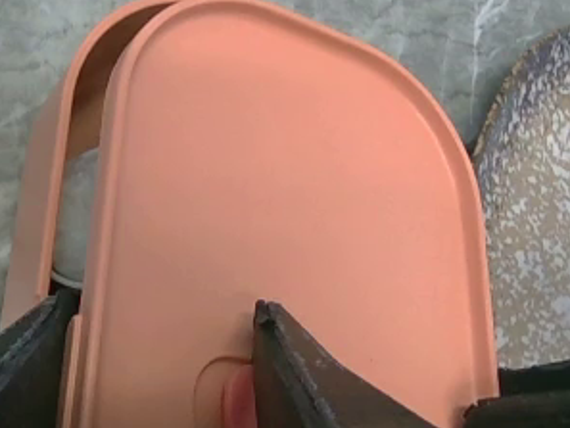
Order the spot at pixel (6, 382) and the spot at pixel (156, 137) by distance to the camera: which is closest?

the spot at pixel (6, 382)

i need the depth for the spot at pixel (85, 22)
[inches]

around 8.5 in

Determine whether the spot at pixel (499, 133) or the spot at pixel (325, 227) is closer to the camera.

the spot at pixel (325, 227)

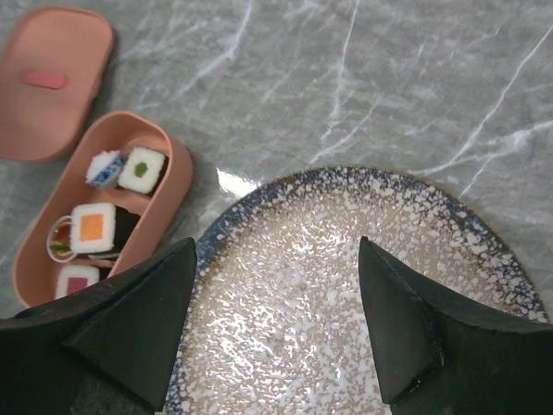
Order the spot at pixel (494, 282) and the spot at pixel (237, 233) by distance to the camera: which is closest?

the spot at pixel (494, 282)

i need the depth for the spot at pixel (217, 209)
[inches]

around 12.8 in

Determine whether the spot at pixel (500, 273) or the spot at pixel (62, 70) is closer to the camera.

the spot at pixel (500, 273)

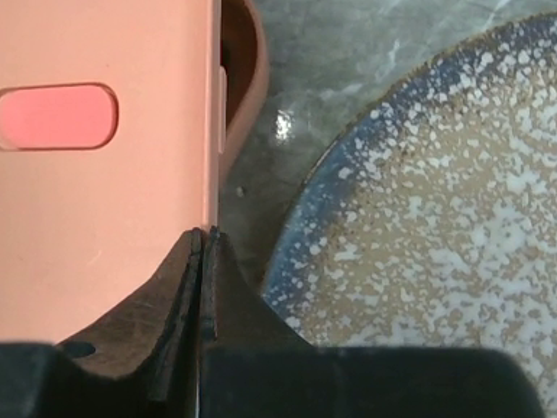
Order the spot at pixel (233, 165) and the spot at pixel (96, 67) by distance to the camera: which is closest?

the spot at pixel (96, 67)

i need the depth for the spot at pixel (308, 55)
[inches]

around 9.8 in

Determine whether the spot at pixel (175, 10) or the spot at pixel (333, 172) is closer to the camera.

the spot at pixel (175, 10)

